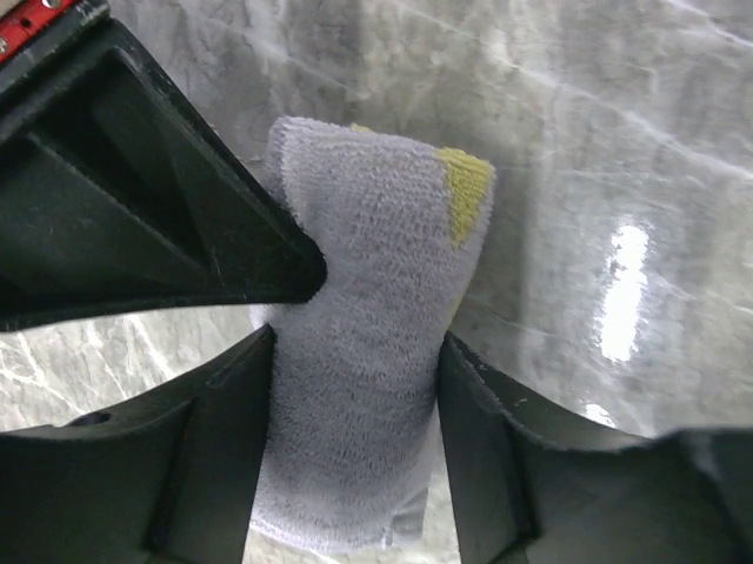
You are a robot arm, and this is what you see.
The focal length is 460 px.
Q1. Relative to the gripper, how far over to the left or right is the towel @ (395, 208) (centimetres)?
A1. 1.1 right

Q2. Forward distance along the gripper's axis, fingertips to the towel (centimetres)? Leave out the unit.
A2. 0.8

